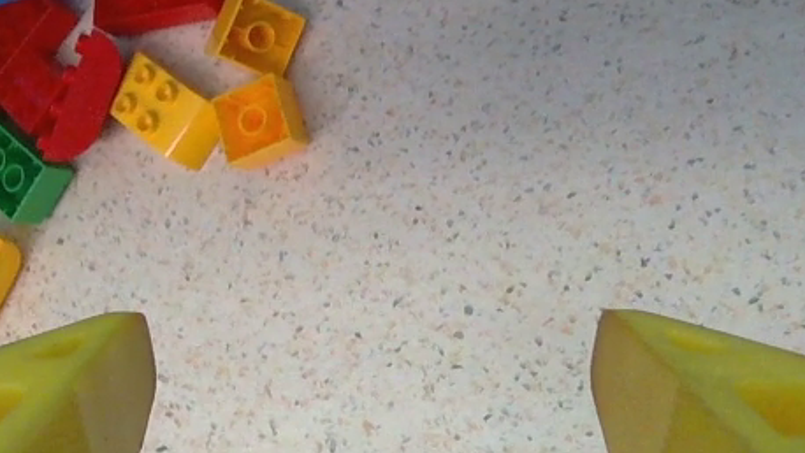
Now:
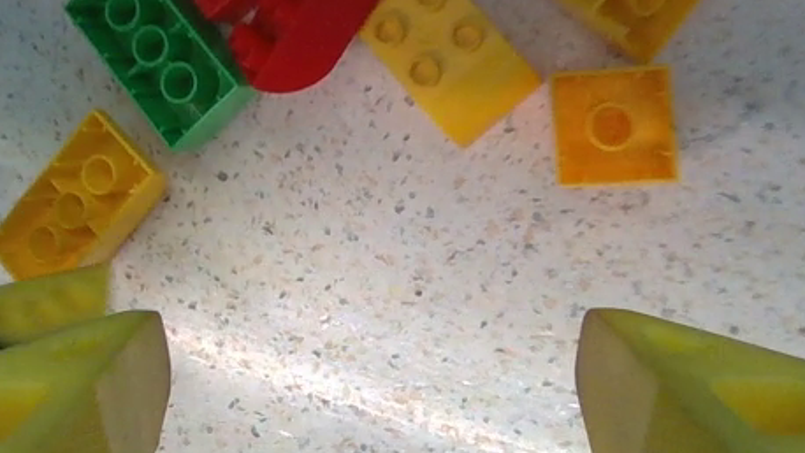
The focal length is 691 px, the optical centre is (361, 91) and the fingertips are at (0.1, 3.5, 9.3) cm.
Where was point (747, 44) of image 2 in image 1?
[341, 53]
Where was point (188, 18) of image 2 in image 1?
[15, 136]
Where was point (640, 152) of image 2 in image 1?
[269, 128]
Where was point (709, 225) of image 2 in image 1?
[346, 171]
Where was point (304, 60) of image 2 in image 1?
[72, 134]
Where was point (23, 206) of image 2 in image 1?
out of view
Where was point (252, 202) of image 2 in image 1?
[79, 252]
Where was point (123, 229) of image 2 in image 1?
out of view
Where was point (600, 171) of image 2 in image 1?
[249, 148]
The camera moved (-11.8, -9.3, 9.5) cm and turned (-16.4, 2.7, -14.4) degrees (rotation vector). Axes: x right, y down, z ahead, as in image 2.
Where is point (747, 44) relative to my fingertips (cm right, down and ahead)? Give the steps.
In image 1: (341, 53)
Lens distortion: small
Corrected for the turn = (341, 53) rotated by (16.4, -2.7, 14.4) degrees = (343, -161)
Shift in x = 343 − 747 = -404 px
Pixels from centre = 343 − 361 = -18 px
Depth = (focal length × move right − pixels from centre × move ahead) ÷ shift = (691 × (-11.8) − (-18) × 9.5) ÷ (-404) = (-8153.8 − (-171)) ÷ (-404) = -7982.8 ÷ (-404) = 19.8 cm
Right of the camera = (x − centre x) × depth ÷ focal length = (747 − 361) × 19.8 ÷ 691 = 11.1 cm
Down from the camera = (y − centre y) × depth ÷ focal length = (44 − 91) × 19.8 ÷ 691 = -1.3 cm
Offset = (right, down, depth) − fingertips = (11.1, -1.3, 19.8) − (0.1, 3.5, 9.3) = (11.0, -4.8, 10.5) cm
Between the fingers? no
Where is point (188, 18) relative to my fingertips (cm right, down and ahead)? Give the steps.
In image 1: (15, 136)
Lens distortion: small
Corrected for the turn = (15, 136) rotated by (16.4, -2.7, 14.4) degrees = (-17, -163)
Shift in x = -17 − 188 = -205 px
Pixels from centre = -17 − 361 = -378 px
Depth = (focal length × move right − pixels from centre × move ahead) ÷ shift = (691 × (-11.8) − (-378) × 9.5) ÷ (-205) = (-8153.8 − (-3591)) ÷ (-205) = -4562.8 ÷ (-205) = 22.3 cm
Right of the camera = (x − centre x) × depth ÷ focal length = (188 − 361) × 22.3 ÷ 691 = -5.6 cm
Down from the camera = (y − centre y) × depth ÷ focal length = (18 − 91) × 22.3 ÷ 691 = -2.4 cm
Offset = (right, down, depth) − fingertips = (-5.6, -2.4, 22.3) − (0.1, 3.5, 9.3) = (-5.7, -5.9, 13.0) cm
Between the fingers? no
